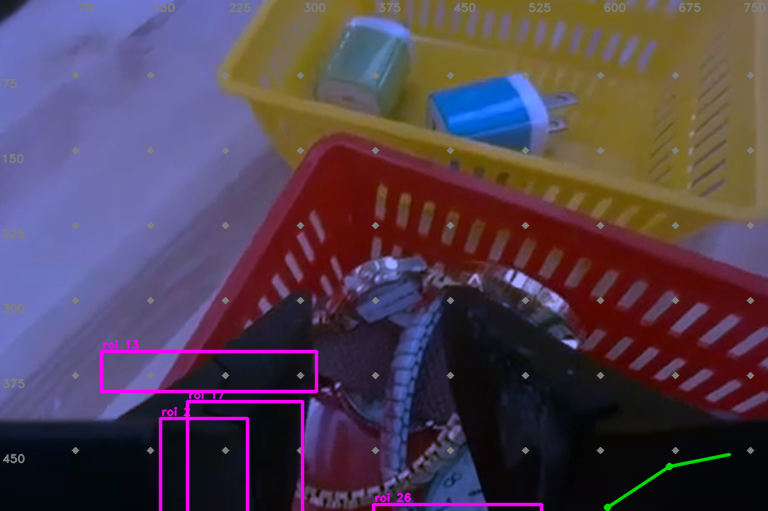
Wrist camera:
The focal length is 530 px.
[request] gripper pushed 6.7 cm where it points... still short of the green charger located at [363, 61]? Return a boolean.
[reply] true
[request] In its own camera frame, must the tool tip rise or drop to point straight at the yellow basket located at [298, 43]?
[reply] up
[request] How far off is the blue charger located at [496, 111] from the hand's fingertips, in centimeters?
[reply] around 10 cm
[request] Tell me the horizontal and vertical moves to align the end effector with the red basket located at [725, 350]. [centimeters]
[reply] 9 cm right and 2 cm down
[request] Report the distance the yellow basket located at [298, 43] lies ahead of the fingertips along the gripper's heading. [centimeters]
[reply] around 11 cm
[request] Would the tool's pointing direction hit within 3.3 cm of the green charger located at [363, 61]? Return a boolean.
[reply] false
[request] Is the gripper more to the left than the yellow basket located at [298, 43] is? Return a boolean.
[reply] false
